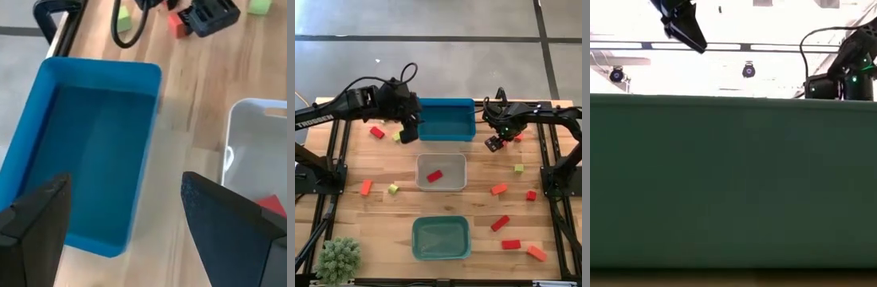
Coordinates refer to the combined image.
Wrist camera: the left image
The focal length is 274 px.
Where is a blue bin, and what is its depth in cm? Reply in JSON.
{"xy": [87, 152], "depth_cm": 41.6}
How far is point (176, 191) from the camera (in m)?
0.366
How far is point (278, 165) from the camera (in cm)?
34.7
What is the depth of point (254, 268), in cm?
6.2
